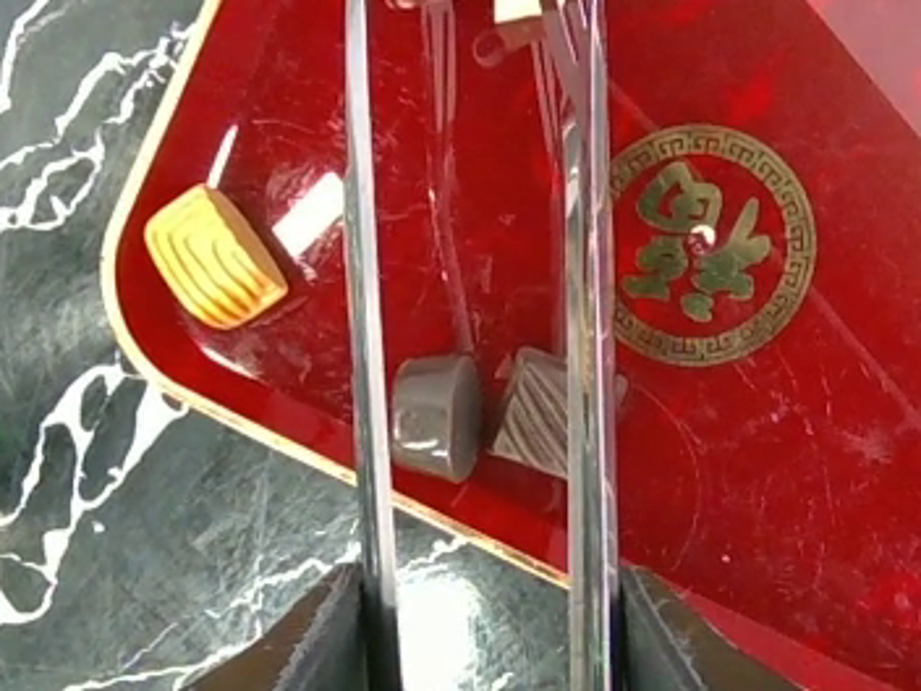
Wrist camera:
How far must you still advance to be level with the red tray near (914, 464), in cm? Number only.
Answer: 7.2
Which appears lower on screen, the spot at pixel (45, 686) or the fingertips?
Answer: the spot at pixel (45, 686)
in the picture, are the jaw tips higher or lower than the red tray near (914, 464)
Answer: lower
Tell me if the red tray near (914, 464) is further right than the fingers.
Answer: yes
